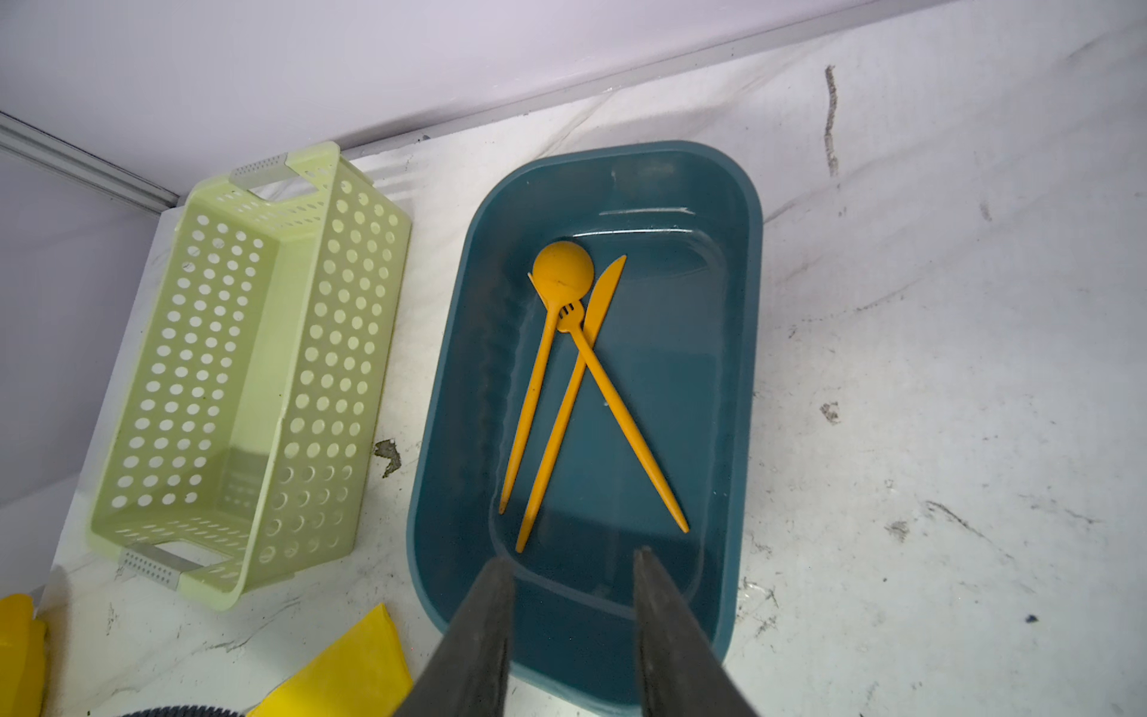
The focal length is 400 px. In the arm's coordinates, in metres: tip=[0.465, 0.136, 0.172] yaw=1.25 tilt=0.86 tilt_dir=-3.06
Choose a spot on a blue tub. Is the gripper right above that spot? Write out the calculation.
Blue tub: pixel (659, 202)
Going straight down, the gripper lands at: (670, 522)
Gap right in the picture ≈ 0.011 m (as if seen from straight overhead; perspective puts the point's pixel left of the landing spot)
Gap up in the picture ≈ 0.169 m
Picture right, in the arm's axes = (cos(yaw), sin(yaw)) = (cos(1.25), sin(1.25)) = (0.315, 0.949)
Picture up, in the arm's axes = (-sin(yaw), cos(yaw)) = (-0.949, 0.315)
Move = gap right · picture right + gap up · picture up = 0.011 · (0.315, 0.949) + 0.169 · (-0.949, 0.315) = (-0.157, 0.064) m
Goal = tip + move = (0.465, 0.136) + (-0.157, 0.064) = (0.308, 0.200) m
Distance to move = √((-0.157)² + 0.064²) = 0.170 m
Lined up (within 0.02 m)? 0.170 ≥ 0.02, so no
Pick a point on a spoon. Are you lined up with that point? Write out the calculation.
Spoon: pixel (563, 264)
Going straight down, the gripper lands at: (670, 522)
Gap right in the picture ≈ -0.054 m
Gap up in the picture ≈ 0.147 m
Picture right, in the arm's axes = (cos(yaw), sin(yaw)) = (cos(1.25), sin(1.25)) = (0.315, 0.949)
Picture up, in the arm's axes = (-sin(yaw), cos(yaw)) = (-0.949, 0.315)
Move = gap right · picture right + gap up · picture up = -0.054 · (0.315, 0.949) + 0.147 · (-0.949, 0.315) = (-0.157, -0.005) m
Goal = tip + move = (0.465, 0.136) + (-0.157, -0.005) = (0.308, 0.131) m
Distance to move = √((-0.157)² + (-0.005)²) = 0.157 m
Lined up (within 0.02 m)? 0.157 ≥ 0.02, so no
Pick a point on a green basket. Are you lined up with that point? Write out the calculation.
Green basket: pixel (241, 449)
Going straight down, the gripper lands at: (670, 522)
Gap right in the picture ≈ -0.402 m
Gap up in the picture ≈ 0.048 m
Picture right, in the arm's axes = (cos(yaw), sin(yaw)) = (cos(1.25), sin(1.25)) = (0.315, 0.949)
Picture up, in the arm's axes = (-sin(yaw), cos(yaw)) = (-0.949, 0.315)
Move = gap right · picture right + gap up · picture up = -0.402 · (0.315, 0.949) + 0.048 · (-0.949, 0.315) = (-0.172, -0.366) m
Goal = tip + move = (0.465, 0.136) + (-0.172, -0.366) = (0.293, -0.230) m
Distance to move = √((-0.172)² + (-0.366)²) = 0.404 m
Lined up (within 0.02 m)? 0.404 ≥ 0.02, so no
